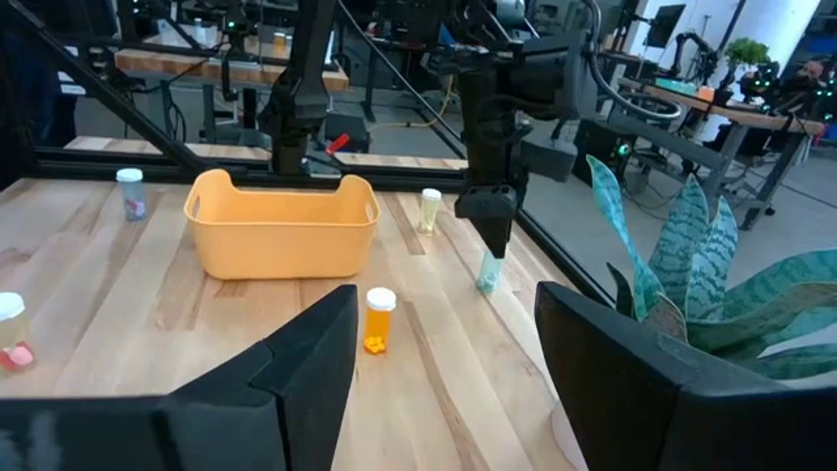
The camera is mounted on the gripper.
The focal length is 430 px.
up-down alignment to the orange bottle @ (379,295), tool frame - 13.0 cm down
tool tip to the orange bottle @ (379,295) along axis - 24.1 cm
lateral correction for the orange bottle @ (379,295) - 4.4 cm left
